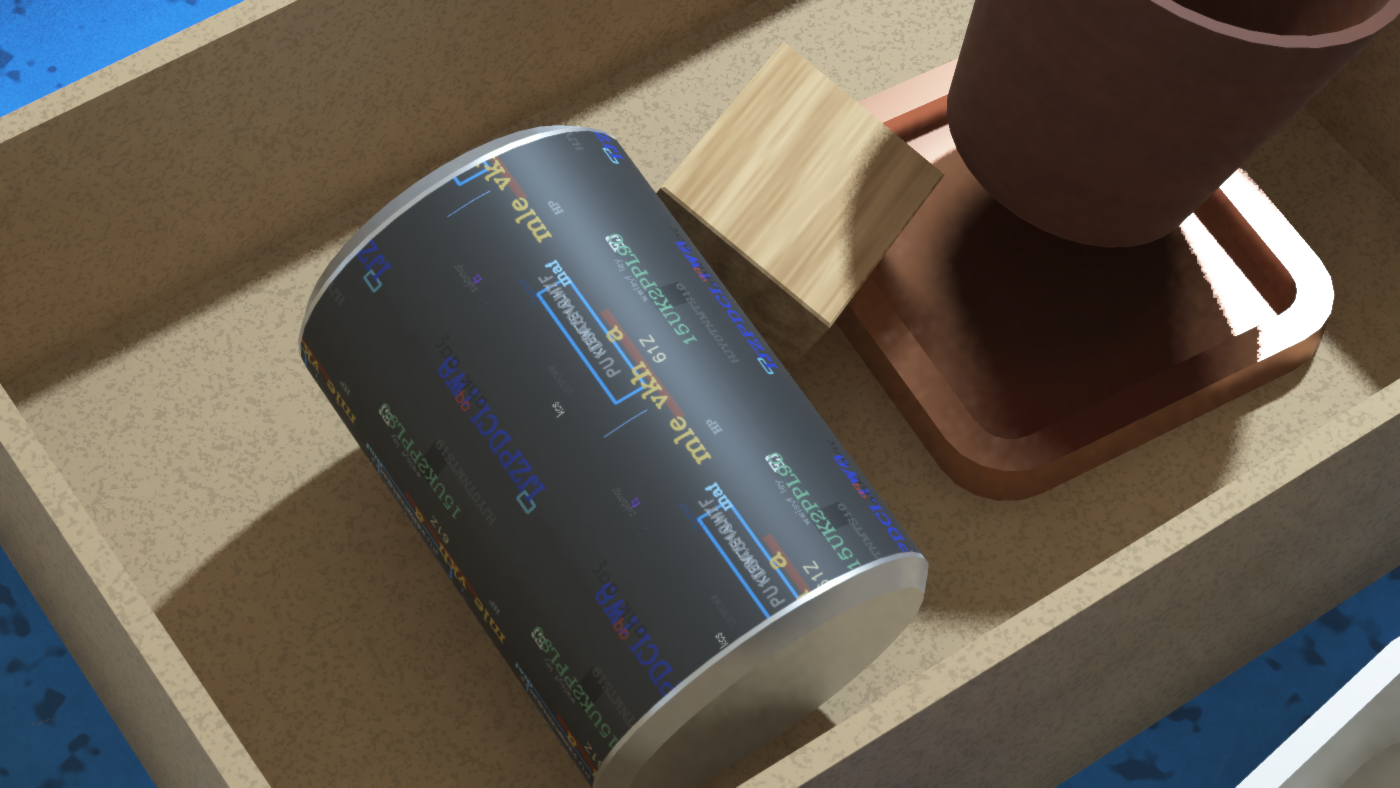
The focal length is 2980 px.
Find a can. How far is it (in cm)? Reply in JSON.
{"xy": [607, 458], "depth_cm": 52.3}
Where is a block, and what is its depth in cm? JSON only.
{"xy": [796, 200], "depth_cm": 59.9}
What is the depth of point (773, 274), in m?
0.589
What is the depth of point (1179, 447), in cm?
62.0
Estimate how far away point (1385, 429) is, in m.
0.541
